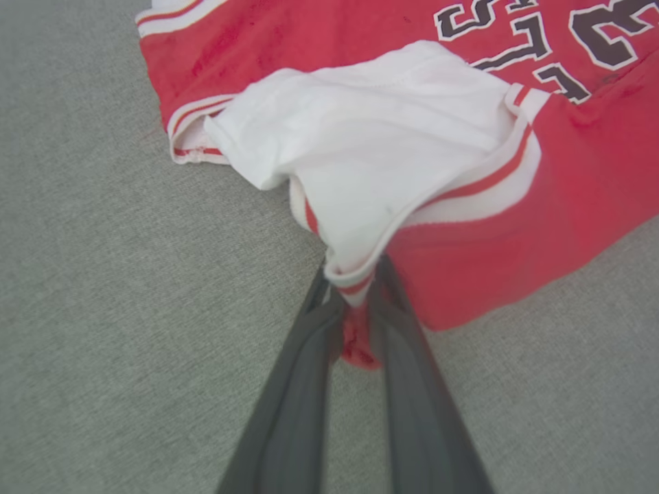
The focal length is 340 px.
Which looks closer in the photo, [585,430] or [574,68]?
[585,430]

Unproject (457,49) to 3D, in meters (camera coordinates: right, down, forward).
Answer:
(0.071, -0.110, 0.174)

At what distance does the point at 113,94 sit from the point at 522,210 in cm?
22.3

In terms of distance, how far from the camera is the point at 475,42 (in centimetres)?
17.5

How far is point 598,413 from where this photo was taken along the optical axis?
143 millimetres

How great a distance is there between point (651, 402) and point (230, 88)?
0.263m

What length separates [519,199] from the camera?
0.136 meters

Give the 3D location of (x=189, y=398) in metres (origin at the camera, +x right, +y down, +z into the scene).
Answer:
(-0.060, 0.065, 0.152)

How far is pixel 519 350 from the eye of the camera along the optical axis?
0.483ft

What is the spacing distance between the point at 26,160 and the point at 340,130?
175 millimetres

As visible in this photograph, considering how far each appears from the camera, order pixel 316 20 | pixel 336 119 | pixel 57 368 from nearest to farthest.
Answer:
pixel 336 119 < pixel 57 368 < pixel 316 20

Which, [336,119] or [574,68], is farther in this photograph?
[574,68]

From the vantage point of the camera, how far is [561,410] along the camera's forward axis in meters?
0.144

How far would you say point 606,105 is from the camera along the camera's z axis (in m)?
0.154

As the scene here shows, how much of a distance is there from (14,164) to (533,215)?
267mm

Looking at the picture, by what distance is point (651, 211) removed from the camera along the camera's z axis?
0.146m

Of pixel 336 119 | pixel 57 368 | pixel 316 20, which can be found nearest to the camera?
pixel 336 119

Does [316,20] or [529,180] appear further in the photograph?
[316,20]

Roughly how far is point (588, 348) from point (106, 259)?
234 millimetres

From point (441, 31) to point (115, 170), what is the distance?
0.626 feet

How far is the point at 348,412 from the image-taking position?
14.6cm

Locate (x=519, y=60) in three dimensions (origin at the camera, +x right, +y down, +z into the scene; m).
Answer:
(0.105, -0.104, 0.170)

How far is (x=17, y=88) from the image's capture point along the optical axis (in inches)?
8.16
